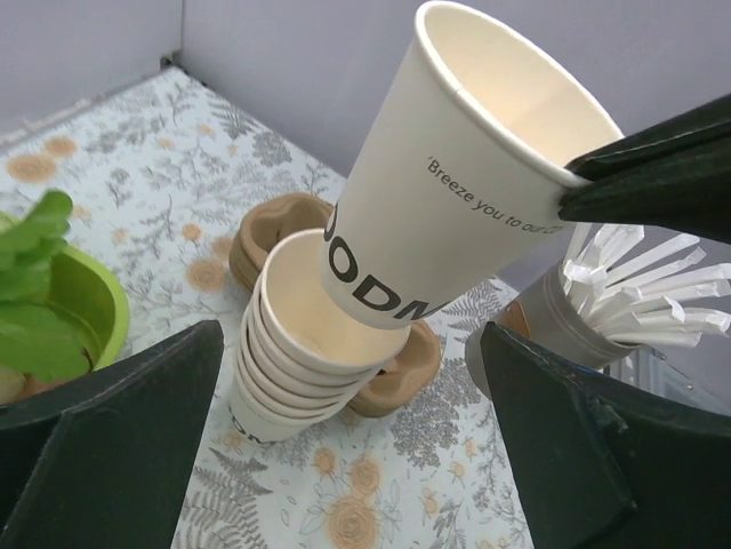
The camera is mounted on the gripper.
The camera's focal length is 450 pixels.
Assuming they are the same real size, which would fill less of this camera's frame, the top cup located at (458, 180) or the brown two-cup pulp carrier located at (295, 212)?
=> the brown two-cup pulp carrier
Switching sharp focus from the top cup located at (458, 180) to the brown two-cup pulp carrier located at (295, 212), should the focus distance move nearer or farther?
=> farther
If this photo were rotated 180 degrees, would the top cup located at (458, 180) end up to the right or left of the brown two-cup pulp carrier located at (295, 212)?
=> left
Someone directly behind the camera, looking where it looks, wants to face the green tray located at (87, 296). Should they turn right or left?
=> left
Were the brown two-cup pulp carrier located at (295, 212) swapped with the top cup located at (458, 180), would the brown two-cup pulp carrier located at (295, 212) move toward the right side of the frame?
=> yes
